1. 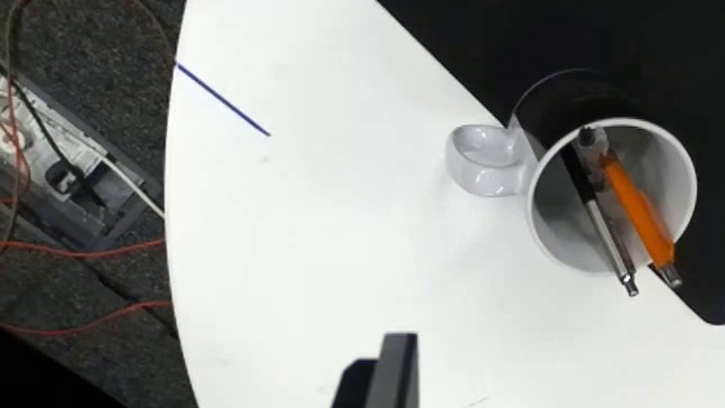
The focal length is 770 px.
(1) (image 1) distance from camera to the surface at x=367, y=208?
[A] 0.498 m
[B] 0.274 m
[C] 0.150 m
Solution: A
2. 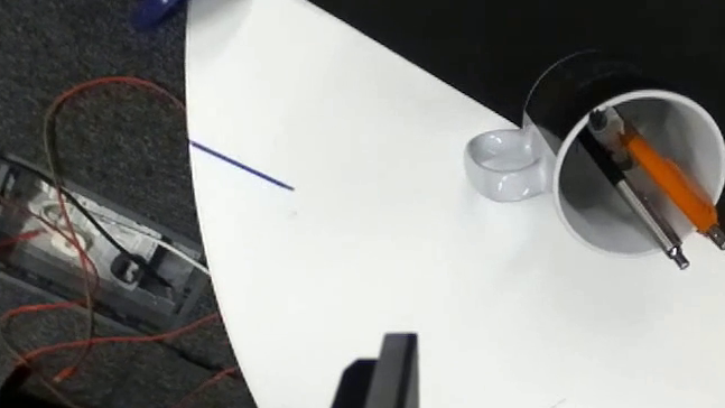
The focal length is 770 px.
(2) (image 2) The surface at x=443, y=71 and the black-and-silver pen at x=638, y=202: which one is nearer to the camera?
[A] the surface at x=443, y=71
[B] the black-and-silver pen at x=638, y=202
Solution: B
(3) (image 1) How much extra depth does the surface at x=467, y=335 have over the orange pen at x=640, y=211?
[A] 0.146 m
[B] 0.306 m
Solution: A
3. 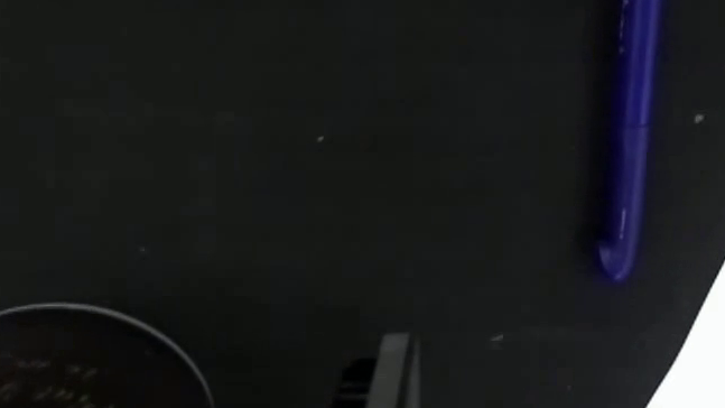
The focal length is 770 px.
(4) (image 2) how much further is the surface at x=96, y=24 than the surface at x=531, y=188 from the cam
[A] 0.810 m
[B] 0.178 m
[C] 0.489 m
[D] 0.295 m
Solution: A
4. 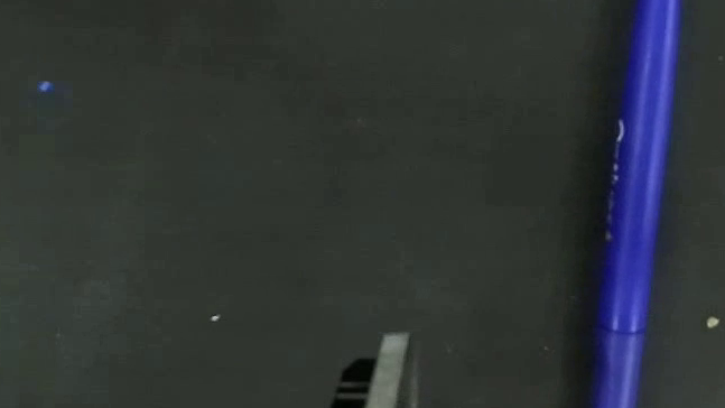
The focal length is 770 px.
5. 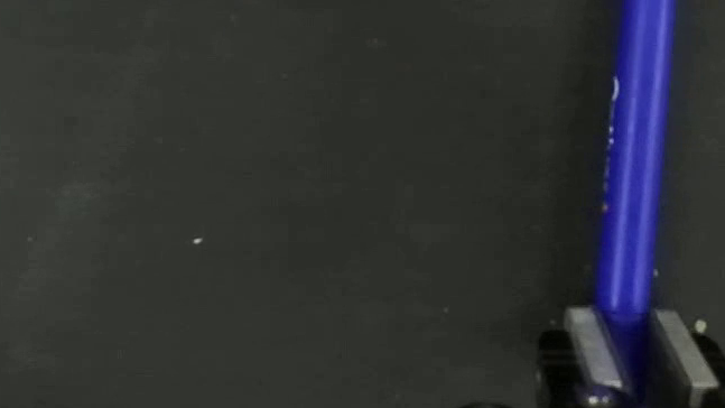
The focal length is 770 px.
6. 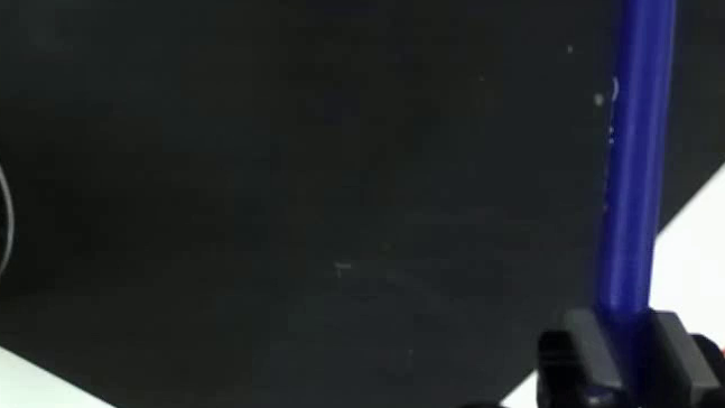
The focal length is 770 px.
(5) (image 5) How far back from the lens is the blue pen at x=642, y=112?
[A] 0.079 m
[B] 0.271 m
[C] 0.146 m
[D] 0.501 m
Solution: C
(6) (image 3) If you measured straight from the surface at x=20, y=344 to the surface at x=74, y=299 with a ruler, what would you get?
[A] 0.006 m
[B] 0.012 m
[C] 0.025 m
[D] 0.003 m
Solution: C
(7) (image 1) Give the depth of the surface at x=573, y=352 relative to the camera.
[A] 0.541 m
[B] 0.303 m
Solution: A
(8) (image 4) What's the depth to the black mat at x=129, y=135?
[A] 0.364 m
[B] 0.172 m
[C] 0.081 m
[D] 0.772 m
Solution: B
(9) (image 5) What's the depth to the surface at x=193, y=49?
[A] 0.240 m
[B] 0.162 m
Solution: B
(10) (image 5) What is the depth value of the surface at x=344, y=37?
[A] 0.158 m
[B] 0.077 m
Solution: A
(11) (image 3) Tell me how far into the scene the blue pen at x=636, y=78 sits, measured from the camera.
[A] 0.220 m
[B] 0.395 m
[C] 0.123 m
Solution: A
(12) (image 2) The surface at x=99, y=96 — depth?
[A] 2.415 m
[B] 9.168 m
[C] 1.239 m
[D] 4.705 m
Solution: C
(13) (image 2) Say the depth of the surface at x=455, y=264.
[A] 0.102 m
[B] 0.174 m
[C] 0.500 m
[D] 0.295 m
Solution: C
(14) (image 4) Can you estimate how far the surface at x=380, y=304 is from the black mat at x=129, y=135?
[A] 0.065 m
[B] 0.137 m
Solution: A
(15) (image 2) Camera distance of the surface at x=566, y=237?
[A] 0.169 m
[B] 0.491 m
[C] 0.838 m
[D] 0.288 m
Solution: B
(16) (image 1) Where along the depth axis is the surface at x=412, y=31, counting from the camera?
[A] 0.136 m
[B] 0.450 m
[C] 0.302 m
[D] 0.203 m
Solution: B
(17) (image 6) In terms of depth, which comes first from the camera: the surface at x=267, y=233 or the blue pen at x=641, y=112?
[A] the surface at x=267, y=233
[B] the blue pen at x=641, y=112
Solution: B
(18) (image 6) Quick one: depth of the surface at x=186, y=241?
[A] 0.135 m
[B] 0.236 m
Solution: B
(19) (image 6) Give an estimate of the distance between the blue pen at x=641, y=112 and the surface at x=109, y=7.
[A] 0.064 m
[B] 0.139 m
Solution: B
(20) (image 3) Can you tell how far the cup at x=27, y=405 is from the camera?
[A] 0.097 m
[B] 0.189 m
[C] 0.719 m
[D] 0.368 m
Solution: B
